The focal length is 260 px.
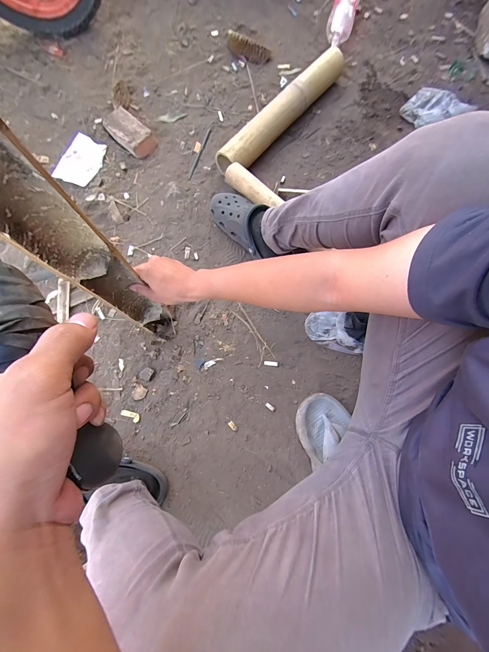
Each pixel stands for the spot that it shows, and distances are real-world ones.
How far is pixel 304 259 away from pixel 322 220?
142 mm

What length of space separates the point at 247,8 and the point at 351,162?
715mm

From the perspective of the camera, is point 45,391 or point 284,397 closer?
point 45,391

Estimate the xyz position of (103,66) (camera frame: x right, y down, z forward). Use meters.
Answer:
(-0.454, -0.840, 0.987)

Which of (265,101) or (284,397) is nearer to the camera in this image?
(284,397)

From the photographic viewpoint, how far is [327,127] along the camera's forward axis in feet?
2.83

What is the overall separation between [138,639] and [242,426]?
0.42m

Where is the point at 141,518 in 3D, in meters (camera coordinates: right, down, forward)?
(-0.136, 0.262, 0.336)

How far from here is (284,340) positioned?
0.64m

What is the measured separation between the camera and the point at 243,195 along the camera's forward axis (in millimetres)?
757

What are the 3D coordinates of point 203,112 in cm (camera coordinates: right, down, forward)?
(-12.0, -65.1, 89.5)

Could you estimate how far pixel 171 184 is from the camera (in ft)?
2.62

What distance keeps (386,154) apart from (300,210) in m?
0.18

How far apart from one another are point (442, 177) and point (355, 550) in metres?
0.39

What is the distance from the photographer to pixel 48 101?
36.93 inches

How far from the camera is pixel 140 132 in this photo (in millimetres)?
846

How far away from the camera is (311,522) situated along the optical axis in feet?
0.85

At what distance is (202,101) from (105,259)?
2.654 feet

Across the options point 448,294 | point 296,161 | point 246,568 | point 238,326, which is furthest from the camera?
point 296,161

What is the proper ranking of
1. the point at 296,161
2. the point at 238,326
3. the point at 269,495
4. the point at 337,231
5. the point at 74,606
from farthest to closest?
the point at 296,161, the point at 238,326, the point at 269,495, the point at 337,231, the point at 74,606

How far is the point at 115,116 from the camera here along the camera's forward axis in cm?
87.9

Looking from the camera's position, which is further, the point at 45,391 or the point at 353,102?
the point at 353,102

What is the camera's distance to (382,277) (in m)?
0.28
